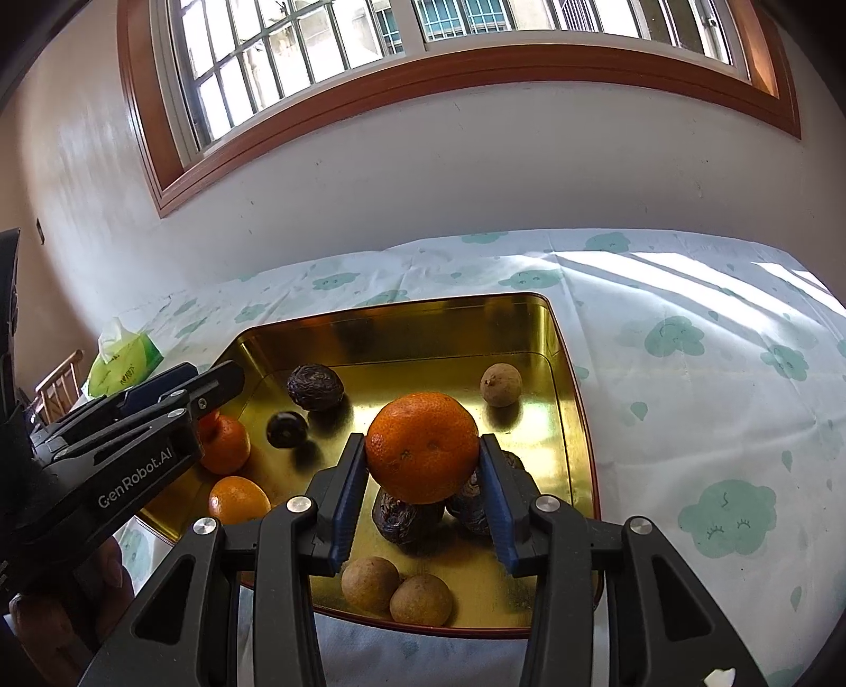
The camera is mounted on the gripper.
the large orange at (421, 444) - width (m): 0.037
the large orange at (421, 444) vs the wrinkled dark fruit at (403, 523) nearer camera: large orange
